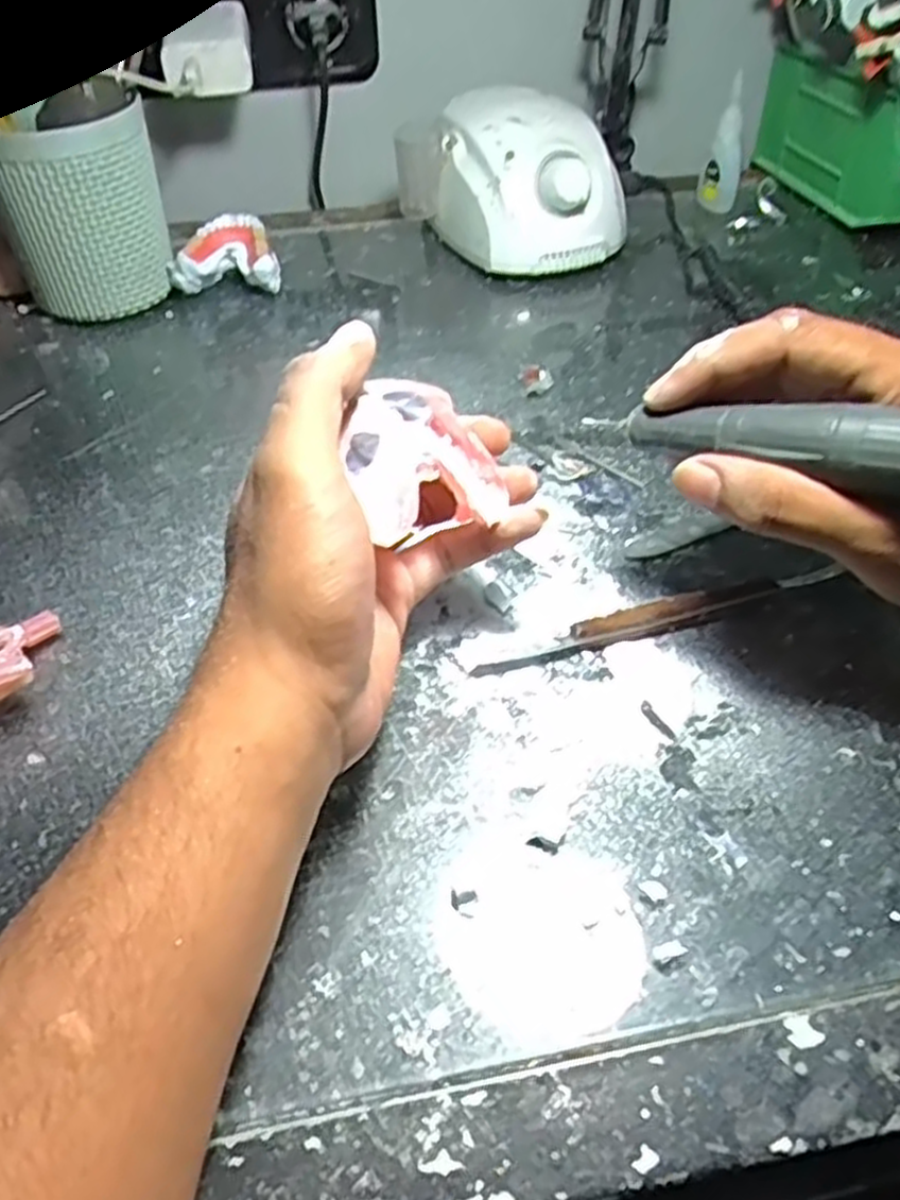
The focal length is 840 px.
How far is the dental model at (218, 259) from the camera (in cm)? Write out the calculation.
Edges: (169, 264), (280, 264)
Physical size ≈ 7.1 cm
Apparent size = 280 - 169 = 111 px
Depth = focal length * physical size / apparent size = 840 * 7.1 / 111 = 53.7 cm
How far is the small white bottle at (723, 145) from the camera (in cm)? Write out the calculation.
Edges: (742, 72), (707, 211)
Physical size ≈ 10.4 cm
Apparent size = sqrt((742 - 707)^2 + (211 - 72)^2) = 143 px
Depth = focal length * physical size / apparent size = 840 * 10.4 / 143 = 61.1 cm
